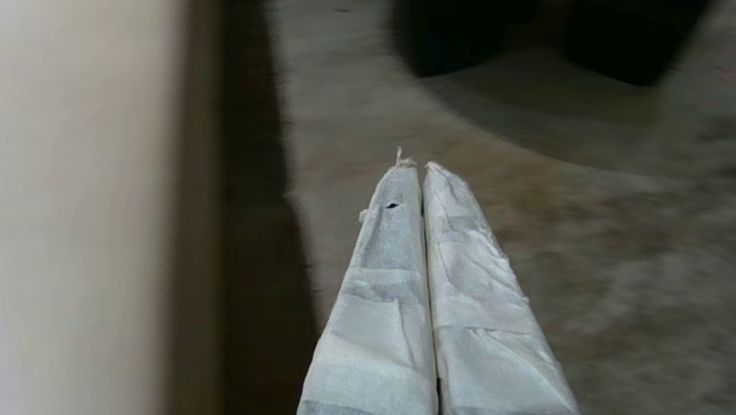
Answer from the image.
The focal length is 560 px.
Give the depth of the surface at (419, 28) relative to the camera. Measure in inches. 46.2
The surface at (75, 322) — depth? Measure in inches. 14.0
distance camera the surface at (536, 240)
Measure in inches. 37.7
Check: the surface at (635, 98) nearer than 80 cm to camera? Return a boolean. false
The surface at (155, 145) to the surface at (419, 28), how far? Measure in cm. 81.6
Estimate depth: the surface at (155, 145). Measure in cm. 48.3
